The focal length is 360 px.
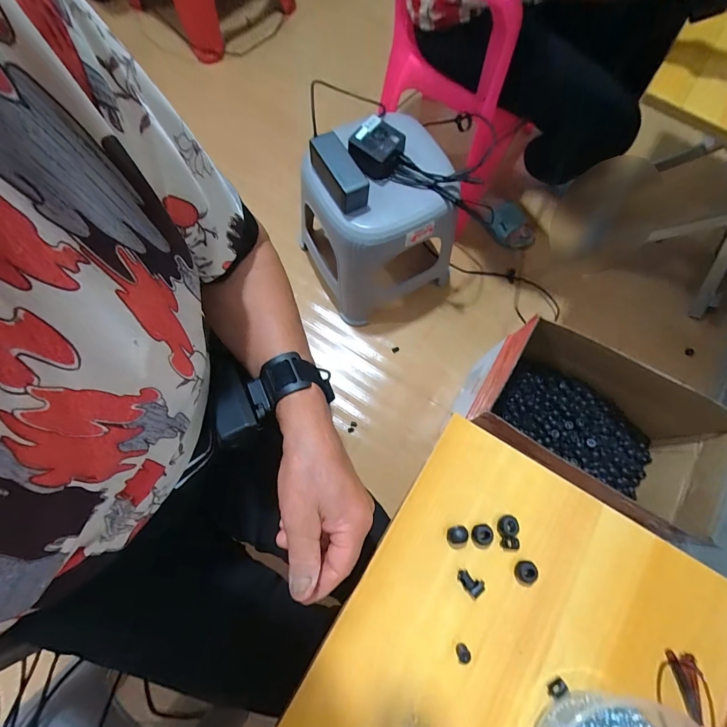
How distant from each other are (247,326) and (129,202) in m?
0.144

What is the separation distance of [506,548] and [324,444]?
0.618ft

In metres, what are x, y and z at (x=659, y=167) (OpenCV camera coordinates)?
(0.700, -0.463, 0.858)

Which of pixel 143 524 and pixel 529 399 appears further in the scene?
pixel 529 399

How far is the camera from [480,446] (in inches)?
13.41

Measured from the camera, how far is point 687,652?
29.8 cm

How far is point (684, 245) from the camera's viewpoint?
2.943 ft

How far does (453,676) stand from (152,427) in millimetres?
304

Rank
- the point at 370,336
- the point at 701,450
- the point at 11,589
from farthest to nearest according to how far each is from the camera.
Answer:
the point at 370,336 → the point at 701,450 → the point at 11,589

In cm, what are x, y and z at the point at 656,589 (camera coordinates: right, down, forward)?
(25.1, 19.4, 31.0)

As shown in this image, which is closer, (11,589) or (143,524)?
(11,589)

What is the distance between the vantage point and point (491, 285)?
3.015 feet

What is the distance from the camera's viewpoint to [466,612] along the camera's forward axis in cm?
30.6

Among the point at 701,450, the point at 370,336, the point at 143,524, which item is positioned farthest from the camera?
the point at 370,336

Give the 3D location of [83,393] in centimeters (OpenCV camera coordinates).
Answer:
(-15.0, 1.6, 19.4)

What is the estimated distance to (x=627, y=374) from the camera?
1.941 feet

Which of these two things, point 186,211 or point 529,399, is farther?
point 529,399

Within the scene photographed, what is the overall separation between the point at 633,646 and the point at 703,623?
0.066 m

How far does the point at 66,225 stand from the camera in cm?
16.4

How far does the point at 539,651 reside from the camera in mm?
301

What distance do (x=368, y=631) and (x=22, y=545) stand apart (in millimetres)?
250

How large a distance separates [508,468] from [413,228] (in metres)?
0.464

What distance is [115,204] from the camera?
0.178 m
